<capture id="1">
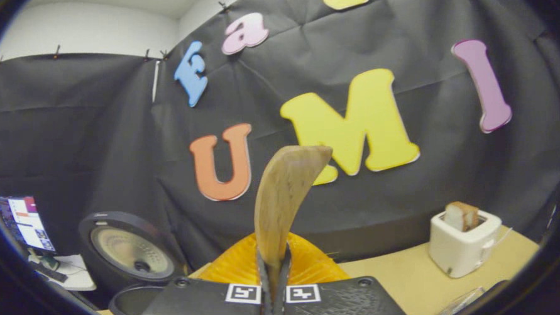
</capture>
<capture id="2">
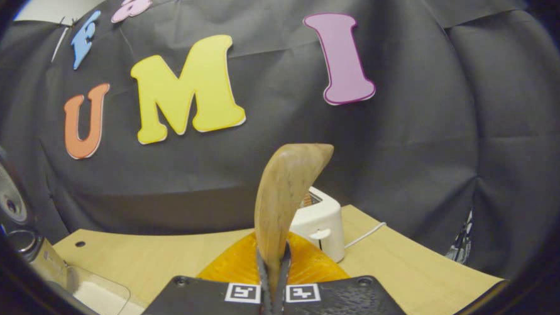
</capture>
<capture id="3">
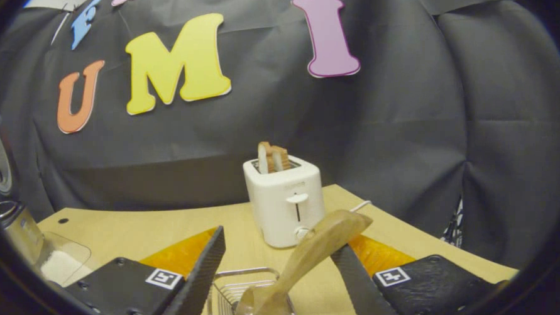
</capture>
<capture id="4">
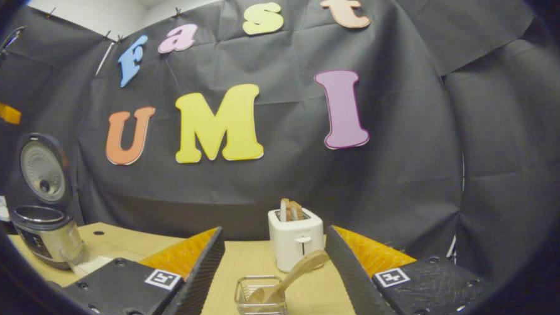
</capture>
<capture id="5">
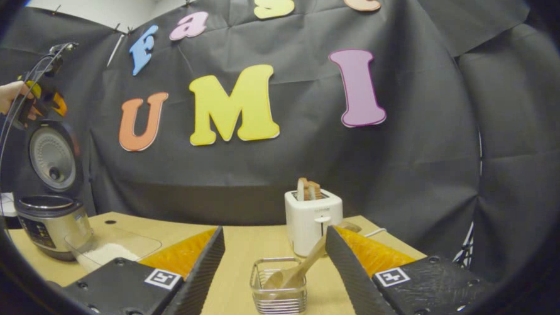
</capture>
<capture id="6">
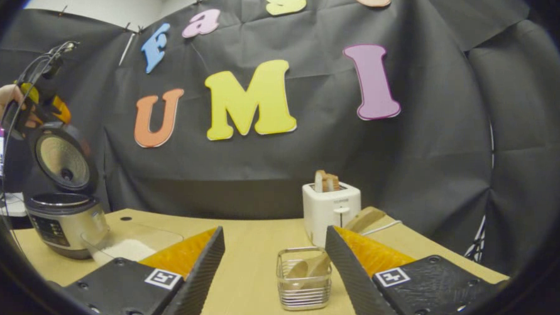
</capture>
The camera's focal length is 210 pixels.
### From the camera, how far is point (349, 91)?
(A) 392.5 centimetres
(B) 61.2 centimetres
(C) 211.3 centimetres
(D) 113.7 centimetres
B

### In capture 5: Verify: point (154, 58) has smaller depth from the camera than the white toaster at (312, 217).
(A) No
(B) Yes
A

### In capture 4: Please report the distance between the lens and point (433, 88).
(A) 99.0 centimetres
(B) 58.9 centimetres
B

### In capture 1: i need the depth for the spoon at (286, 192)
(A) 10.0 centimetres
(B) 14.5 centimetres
A

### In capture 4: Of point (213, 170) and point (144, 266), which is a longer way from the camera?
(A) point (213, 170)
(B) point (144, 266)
A

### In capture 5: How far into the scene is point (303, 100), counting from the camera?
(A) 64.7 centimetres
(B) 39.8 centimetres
A

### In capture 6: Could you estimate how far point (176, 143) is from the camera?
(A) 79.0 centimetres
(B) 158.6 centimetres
A

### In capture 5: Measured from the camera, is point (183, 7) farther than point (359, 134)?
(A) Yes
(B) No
A

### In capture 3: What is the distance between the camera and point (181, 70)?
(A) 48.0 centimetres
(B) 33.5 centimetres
A

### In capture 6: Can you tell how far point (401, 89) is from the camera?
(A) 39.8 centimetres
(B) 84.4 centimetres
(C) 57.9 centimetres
C

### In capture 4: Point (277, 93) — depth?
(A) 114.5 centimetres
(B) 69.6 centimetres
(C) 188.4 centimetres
B

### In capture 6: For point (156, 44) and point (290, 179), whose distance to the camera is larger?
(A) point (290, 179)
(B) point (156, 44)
B

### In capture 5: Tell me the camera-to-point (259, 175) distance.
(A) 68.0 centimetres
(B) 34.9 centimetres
A

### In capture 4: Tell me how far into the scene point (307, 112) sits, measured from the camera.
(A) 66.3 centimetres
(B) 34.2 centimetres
A

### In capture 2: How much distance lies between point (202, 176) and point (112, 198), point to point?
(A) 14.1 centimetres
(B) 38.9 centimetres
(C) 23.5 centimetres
B

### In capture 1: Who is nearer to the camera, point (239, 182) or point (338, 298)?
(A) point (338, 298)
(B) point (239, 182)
A

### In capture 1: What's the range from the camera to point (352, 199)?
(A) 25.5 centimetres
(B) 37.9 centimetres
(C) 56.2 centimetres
C

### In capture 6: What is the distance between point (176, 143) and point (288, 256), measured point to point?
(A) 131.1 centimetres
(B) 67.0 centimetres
B

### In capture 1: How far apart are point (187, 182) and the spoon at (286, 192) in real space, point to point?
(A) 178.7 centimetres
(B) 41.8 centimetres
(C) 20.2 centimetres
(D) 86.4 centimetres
D

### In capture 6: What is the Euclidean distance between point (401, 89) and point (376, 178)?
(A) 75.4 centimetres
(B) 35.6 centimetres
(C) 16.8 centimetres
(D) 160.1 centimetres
B

